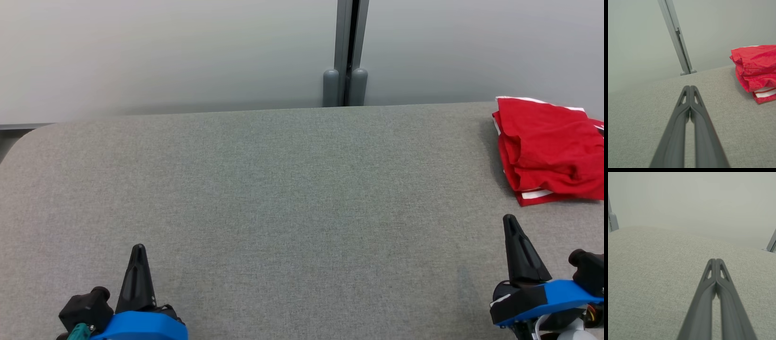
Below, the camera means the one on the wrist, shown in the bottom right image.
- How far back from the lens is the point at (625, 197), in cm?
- Roughly 81.0cm from the viewpoint.
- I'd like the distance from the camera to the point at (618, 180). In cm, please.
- Its depth is about 76.4cm.
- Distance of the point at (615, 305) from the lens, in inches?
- 8.4in from the camera.
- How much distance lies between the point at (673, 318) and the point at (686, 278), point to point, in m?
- approx 0.084m
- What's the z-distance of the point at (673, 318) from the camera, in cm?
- Around 19.3cm.
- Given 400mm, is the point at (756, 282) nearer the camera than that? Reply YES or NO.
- YES.
